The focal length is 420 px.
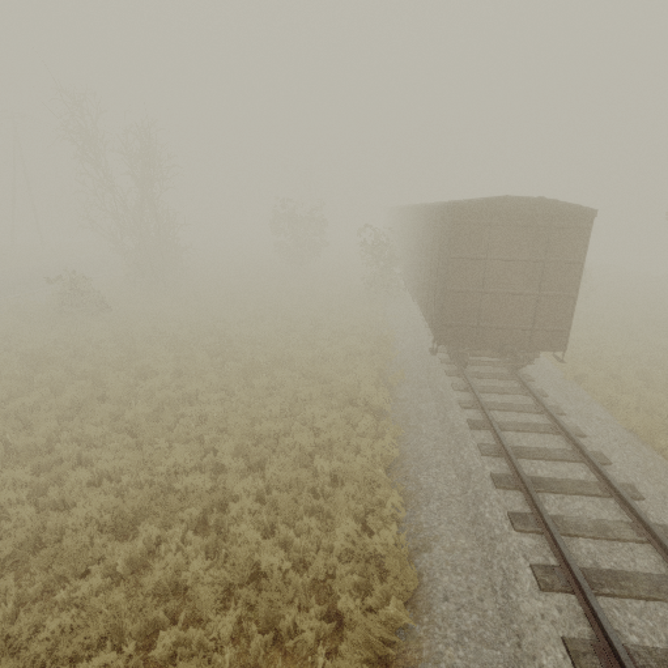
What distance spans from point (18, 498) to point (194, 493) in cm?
303

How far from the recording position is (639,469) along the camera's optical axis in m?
8.25

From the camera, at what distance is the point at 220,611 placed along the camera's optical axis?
5.71m

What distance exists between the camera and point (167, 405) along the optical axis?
430 inches

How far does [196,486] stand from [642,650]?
6693 mm

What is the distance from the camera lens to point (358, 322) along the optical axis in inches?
722

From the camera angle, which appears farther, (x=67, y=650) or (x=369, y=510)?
(x=369, y=510)

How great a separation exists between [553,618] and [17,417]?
12.0 m

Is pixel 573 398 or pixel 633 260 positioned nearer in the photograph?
pixel 573 398

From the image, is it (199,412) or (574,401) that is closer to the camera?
(199,412)

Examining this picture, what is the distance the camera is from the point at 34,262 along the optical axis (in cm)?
3468

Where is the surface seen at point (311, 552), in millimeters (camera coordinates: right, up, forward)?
(-327, -3273, 6217)

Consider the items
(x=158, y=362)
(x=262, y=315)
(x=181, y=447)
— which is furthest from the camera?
(x=262, y=315)

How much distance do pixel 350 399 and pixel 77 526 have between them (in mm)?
7284

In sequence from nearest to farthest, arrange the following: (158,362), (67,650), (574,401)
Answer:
(67,650) < (574,401) < (158,362)

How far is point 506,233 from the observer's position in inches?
412

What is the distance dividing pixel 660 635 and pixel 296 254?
28328mm

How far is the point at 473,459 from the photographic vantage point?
322 inches

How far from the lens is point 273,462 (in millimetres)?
8590

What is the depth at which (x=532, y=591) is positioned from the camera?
533 centimetres

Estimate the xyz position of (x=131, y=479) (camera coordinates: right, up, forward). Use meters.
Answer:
(-3.86, -2.78, 7.98)

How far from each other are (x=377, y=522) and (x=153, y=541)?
3.54 meters

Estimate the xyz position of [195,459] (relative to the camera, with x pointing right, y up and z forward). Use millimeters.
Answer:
(-2828, -2576, 8550)
